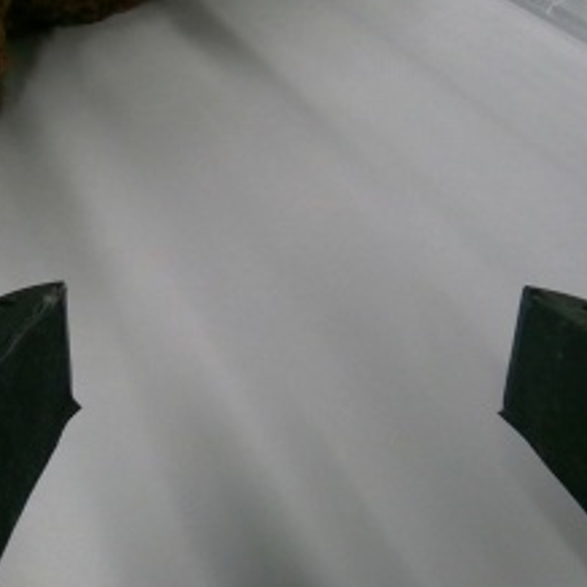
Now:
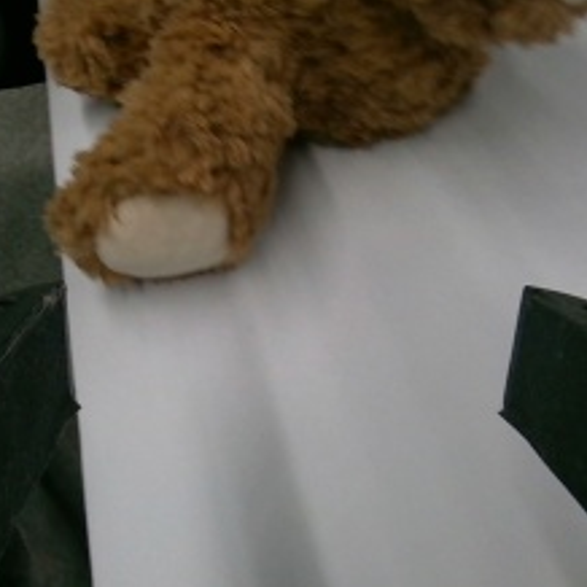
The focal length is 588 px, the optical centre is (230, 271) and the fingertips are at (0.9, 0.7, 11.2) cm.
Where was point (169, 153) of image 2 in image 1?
out of view
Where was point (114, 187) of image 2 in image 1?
out of view
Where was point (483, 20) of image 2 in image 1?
out of view
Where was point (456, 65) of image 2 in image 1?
out of view
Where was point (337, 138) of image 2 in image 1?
[71, 12]
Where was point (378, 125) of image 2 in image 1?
out of view
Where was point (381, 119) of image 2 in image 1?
out of view
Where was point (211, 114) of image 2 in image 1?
out of view
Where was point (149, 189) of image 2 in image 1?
out of view
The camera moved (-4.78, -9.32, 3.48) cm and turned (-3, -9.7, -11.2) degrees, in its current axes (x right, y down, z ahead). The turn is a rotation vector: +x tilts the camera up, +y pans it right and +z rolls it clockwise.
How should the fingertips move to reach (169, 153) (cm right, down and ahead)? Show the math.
Same point in image 1: out of view, so can't triangulate
Depth ≈ 18.2 cm
Right of the camera = (x - centre x) · depth / focal length = (169 - 230) · 18.2 / 588 = -1.9 cm
Down from the camera = (y - centre y) · depth / focal length = (153 - 271) · 18.2 / 588 = -3.7 cm
From the fingertips = (right, down, depth) - fingertips = (-1.9, -3.7, 18.2) - (0.9, 0.7, 11.2) = (-2.8, -4.4, 7.0) cm
Between the fingers? no
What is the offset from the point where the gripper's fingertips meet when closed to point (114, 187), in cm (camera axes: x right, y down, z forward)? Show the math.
Same point in image 1: out of view, so can't triangulate
Depth ≈ 18.7 cm
Right of the camera = (x - centre x) · depth / focal length = (114 - 230) · 18.7 / 588 = -3.7 cm
Down from the camera = (y - centre y) · depth / focal length = (187 - 271) · 18.7 / 588 = -2.7 cm
From the fingertips = (right, down, depth) - fingertips = (-3.7, -2.7, 18.7) - (0.9, 0.7, 11.2) = (-4.6, -3.4, 7.5) cm
Between the fingers? no
